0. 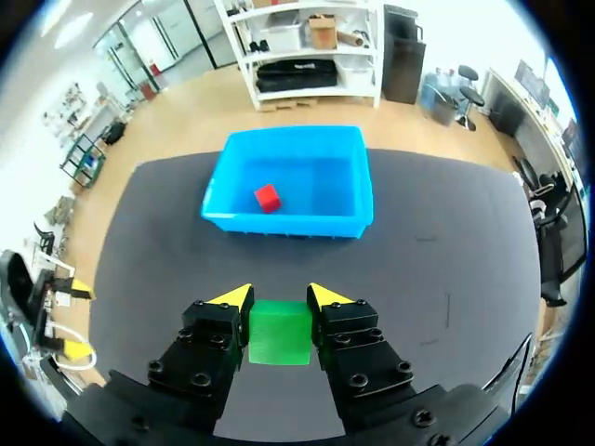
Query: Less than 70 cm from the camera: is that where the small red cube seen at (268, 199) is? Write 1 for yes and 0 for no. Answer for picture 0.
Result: 1
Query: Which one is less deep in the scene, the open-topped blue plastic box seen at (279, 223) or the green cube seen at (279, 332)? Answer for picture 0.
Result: the green cube
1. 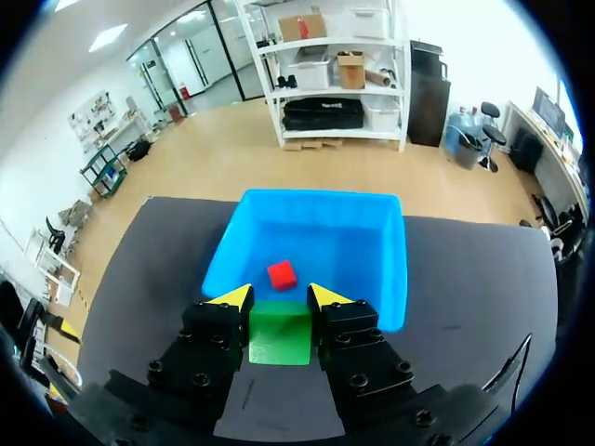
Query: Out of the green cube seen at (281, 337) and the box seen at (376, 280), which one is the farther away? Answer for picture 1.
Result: the box
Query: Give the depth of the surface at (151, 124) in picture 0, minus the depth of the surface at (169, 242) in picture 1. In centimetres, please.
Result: 170.6 cm
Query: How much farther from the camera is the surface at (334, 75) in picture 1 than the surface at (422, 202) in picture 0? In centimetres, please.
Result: 88.1 cm
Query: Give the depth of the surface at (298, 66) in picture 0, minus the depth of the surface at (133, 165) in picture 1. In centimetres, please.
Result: -127.8 cm
